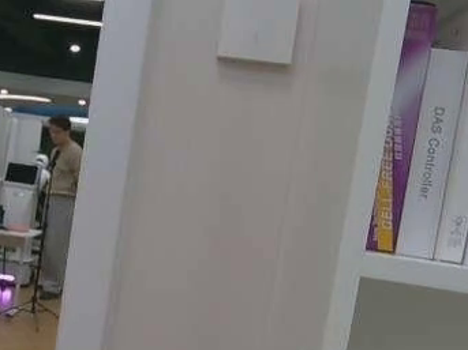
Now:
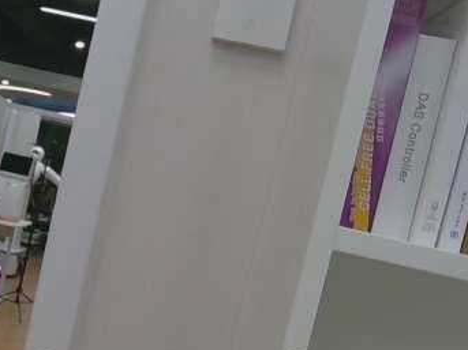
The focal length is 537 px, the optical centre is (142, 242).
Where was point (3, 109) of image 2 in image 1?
[3, 119]
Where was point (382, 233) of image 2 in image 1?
[407, 253]
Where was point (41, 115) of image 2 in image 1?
[42, 121]
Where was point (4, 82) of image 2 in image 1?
[3, 91]
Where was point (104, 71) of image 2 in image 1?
[111, 98]
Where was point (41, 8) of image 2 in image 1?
[34, 16]
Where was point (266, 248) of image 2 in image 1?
[287, 263]
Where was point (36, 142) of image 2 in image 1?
[39, 149]
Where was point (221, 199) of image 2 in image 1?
[238, 217]
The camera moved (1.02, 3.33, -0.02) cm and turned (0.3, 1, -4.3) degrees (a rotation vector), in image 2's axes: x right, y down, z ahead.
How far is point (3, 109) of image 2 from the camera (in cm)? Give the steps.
Same point in image 1: (3, 119)
Lens distortion: small
With the camera's turn undone = (3, 119) rotated by (-0.3, -1, 4.3) degrees = (3, 111)
Shift in y = 111 - 109 = 2 px, too small to triangulate
Depth by eye ~ 655.4 cm
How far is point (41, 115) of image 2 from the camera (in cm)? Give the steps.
Same point in image 1: (42, 121)
Lens distortion: small
With the camera's turn undone = (42, 121) rotated by (-0.3, -1, 4.3) degrees = (42, 116)
Shift in x = 42 - 41 = 1 px, too small to triangulate
Depth by eye ~ 567.1 cm
